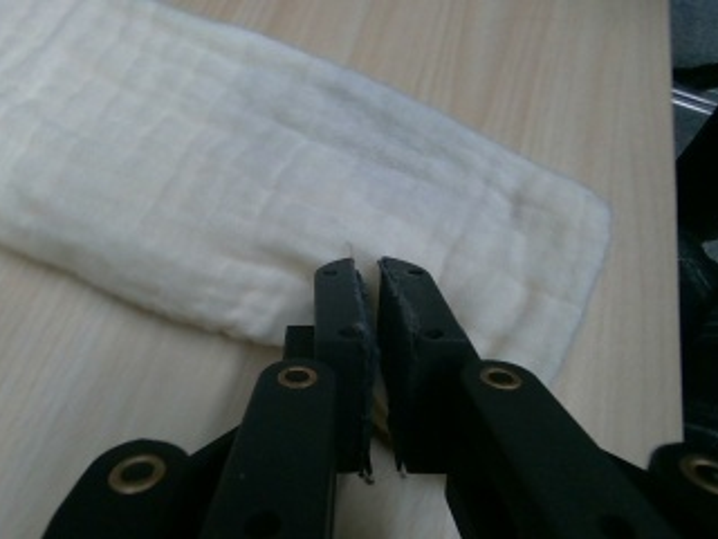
Is the spot at <705, 396> further away from the camera than the spot at <604, 268>?
yep
Depth reading at the spot at <674, 160> (mm)?
158 millimeters
What's the distance from my viewpoint to the spot at <604, 245> (mm)?
139 millimeters
Measure the spot at <550, 362> to the spot at <705, 396>, straight line. I need it in mm.
126 millimeters
Camera-wise, the spot at <678, 183> or the spot at <553, 72>, which is closer?
the spot at <553, 72>
What's the distance from my viewpoint to the spot at <550, 362> (mm)?
123 millimeters
Give an estimate of the distance between the spot at <604, 268> and the spot at <604, 245>. I need it in mm.
7 millimeters
